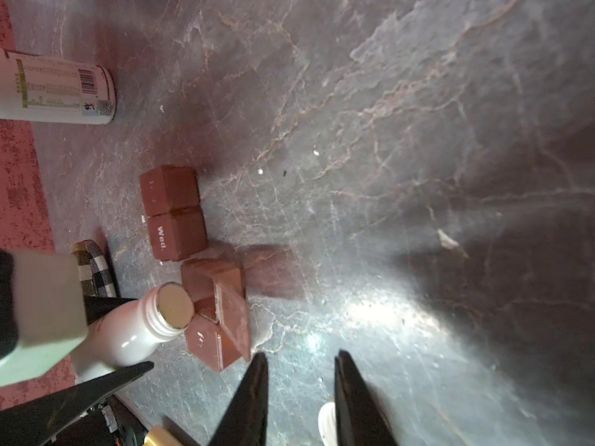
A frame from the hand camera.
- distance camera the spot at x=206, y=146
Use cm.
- The spot at x=206, y=146 sits about 18.5 centimeters away.
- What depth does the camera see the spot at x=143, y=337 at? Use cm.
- Approximately 16.6 centimeters.
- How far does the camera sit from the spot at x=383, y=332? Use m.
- That's 0.125 meters.
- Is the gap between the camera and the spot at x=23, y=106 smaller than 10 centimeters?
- no
